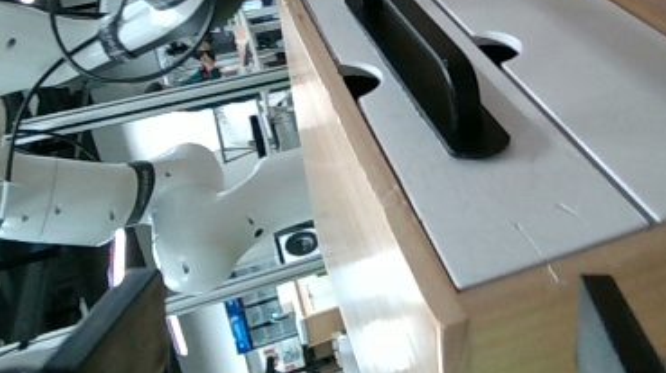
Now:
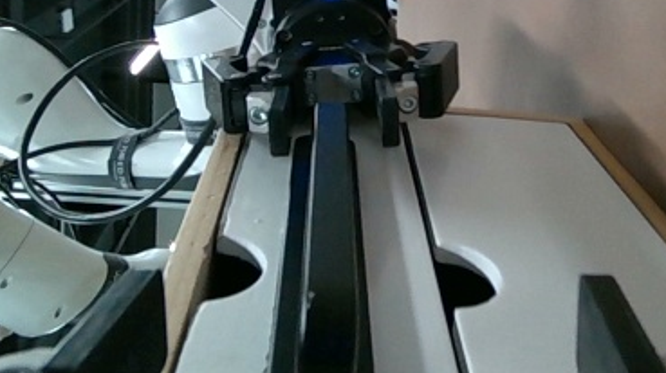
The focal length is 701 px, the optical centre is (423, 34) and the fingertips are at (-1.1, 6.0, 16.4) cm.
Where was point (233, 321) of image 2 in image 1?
[384, 101]
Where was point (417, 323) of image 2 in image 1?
[484, 74]
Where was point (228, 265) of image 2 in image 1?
[351, 81]
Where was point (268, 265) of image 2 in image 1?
[380, 72]
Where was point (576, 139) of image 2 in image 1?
out of view
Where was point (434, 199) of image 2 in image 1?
[454, 10]
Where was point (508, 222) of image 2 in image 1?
[508, 10]
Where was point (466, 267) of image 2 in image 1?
[494, 44]
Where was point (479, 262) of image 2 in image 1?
[501, 38]
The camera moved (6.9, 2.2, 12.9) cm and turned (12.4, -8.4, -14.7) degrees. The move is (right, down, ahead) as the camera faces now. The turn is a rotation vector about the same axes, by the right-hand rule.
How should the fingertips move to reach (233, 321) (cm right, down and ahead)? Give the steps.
Same point in image 1: (384, 101)
Lens distortion: small
With the camera's turn undone = (384, 101) rotated by (-12.4, 8.4, 14.7) degrees = (450, 259)
Parallax in x = 450 - 233 = 217 px
Pixels from centre = 450 - 423 = 27 px
Depth = (focal length · move right - pixels from centre · move ahead) / parallax = (701 · 6.9 - 27 · 12.9) / 217 = (4836.9 - 348.3) / 217 = 4488.6 / 217 = 20.7 cm
Right of the camera = (x - centre x) · depth / focal length = (233 - 423) · 20.7 / 701 = -5.6 cm
Down from the camera = (y - centre y) · depth / focal length = (321 - 34) · 20.7 / 701 = 8.5 cm
Offset = (right, down, depth) - fingertips = (-5.6, 8.5, 20.7) - (-1.1, 6.0, 16.4) = (-4.5, 2.5, 4.3) cm
If I closed now, would that point be between the fingertips? no
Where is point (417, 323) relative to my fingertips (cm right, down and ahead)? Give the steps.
Same point in image 1: (484, 74)
Lens distortion: small
With the camera's turn undone = (484, 74) rotated by (-12.4, 8.4, 14.7) degrees = (560, 261)
Parallax in x = 560 - 417 = 143 px
Pixels from centre = 560 - 423 = 137 px
Depth = (focal length · move right - pixels from centre · move ahead) / parallax = (701 · 6.9 - 137 · 12.9) / 143 = (4836.9 - 1767.3) / 143 = 3069.6 / 143 = 21.5 cm
Right of the camera = (x - centre x) · depth / focal length = (417 - 423) · 21.5 / 701 = -0.2 cm
Down from the camera = (y - centre y) · depth / focal length = (323 - 34) · 21.5 / 701 = 8.9 cm
Offset = (right, down, depth) - fingertips = (-0.2, 8.9, 21.5) - (-1.1, 6.0, 16.4) = (0.9, 2.9, 5.1) cm
If I closed now, would that point be between the fingertips? no
